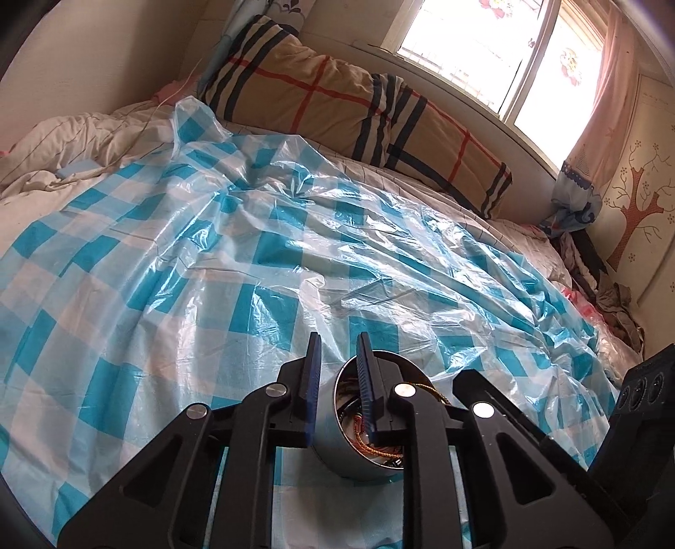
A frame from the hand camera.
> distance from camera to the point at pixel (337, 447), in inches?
From the lens, the point at pixel (337, 447) is about 5.5 inches away.
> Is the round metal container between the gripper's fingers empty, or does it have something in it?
It has something in it, including thin orange-brown strands.
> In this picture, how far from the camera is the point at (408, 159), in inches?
The distance from the camera to the point at (408, 159) is 31.4 inches.
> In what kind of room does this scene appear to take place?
A bedroom
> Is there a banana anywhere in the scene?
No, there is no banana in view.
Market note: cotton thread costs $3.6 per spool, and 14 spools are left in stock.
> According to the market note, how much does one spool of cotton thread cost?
$3.6 per spool
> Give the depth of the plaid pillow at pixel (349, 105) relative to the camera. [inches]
The z-distance from the camera to the plaid pillow at pixel (349, 105) is 26.5 inches.
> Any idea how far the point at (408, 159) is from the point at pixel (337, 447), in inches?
The point at (408, 159) and the point at pixel (337, 447) are 34.0 inches apart.
